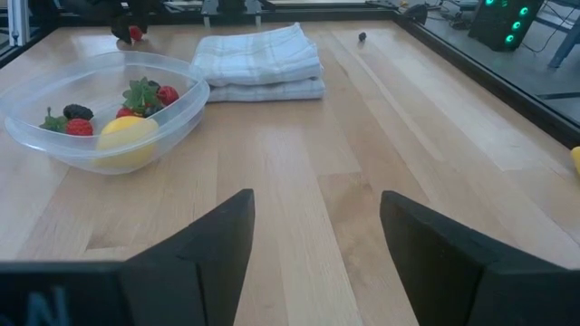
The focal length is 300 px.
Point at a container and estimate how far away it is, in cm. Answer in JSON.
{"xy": [87, 84], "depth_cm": 34.9}
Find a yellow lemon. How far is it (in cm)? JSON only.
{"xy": [140, 126], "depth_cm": 25.1}
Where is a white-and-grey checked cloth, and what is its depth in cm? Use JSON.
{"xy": [270, 57], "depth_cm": 38.0}
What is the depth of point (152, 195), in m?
0.257
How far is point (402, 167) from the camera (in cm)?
29.1
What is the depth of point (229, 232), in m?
0.080
